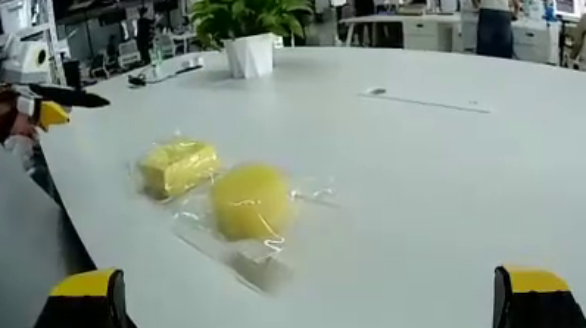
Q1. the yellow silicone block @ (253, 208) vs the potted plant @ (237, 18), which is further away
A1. The potted plant is deeper.

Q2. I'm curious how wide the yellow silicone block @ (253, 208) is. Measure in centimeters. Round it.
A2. It measures about 7 cm.

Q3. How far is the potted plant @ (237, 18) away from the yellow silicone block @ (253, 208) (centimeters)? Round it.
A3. ~69 cm

